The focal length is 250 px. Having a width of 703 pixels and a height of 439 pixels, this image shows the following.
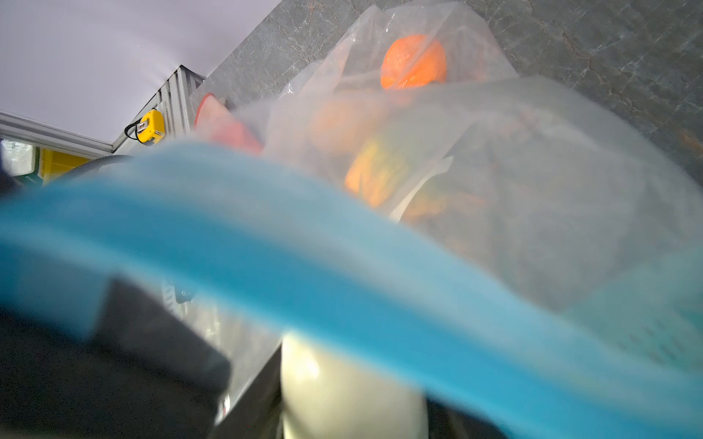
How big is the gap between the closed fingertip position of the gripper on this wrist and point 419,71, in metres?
0.239

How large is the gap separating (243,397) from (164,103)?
0.631 m

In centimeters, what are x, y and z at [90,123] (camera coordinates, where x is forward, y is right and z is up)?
(54.5, -58.5, 18.1)

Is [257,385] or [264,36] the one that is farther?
[264,36]

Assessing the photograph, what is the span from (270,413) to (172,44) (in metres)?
0.612

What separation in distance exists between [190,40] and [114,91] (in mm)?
205

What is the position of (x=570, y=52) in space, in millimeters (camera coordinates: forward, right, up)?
(209, 182, 126)

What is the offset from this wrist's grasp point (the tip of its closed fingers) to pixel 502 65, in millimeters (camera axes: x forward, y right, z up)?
(137, 138, 178)

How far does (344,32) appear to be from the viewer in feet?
1.052

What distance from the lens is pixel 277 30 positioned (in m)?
0.381

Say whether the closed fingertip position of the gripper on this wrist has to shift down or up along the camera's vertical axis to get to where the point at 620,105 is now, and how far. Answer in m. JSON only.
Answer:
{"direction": "up", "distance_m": 0.127}

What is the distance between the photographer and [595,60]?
201 millimetres

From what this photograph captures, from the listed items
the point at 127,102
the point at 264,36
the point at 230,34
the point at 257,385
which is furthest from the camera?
the point at 127,102

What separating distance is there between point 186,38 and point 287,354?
1.923 feet

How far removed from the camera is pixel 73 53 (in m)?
0.429

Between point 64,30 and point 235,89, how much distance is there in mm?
280

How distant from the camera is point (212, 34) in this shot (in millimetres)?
457

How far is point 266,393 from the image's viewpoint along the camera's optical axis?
0.217ft

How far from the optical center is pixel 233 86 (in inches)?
16.31

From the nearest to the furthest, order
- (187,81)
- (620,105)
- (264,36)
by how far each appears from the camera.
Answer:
(620,105)
(264,36)
(187,81)

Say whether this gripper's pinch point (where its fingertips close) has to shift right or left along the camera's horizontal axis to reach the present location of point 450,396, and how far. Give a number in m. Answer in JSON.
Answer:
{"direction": "right", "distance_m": 0.026}

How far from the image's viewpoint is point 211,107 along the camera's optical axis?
391 millimetres

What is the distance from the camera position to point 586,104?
0.656 feet

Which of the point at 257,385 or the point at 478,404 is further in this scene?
the point at 478,404

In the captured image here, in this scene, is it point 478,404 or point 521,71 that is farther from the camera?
point 521,71

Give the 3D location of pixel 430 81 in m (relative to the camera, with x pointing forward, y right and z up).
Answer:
(0.238, 0.073, 0.117)
